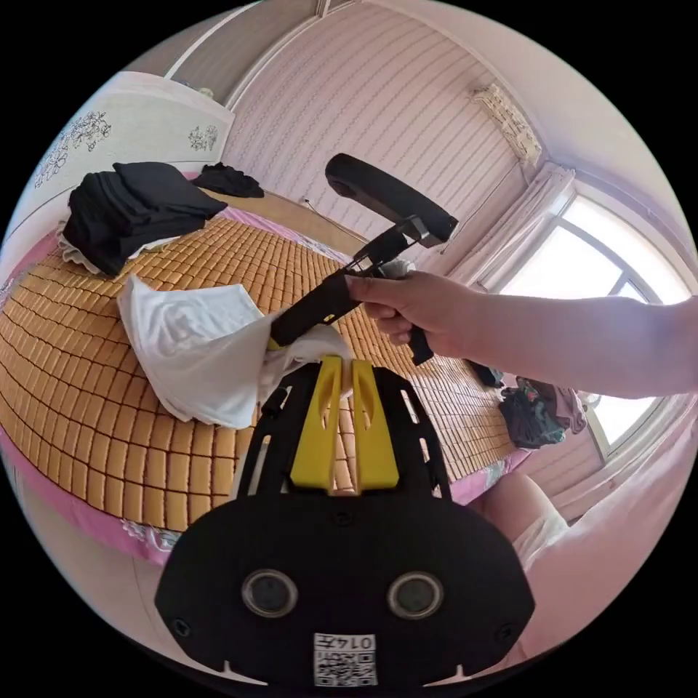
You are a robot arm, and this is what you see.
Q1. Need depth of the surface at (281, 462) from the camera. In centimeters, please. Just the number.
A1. 6

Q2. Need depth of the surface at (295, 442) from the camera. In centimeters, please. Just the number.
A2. 7

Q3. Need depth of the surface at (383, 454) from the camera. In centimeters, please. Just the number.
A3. 7

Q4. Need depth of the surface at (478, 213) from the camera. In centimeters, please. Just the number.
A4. 164

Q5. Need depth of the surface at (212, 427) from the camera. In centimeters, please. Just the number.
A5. 24

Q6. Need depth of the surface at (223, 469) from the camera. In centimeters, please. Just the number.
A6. 21

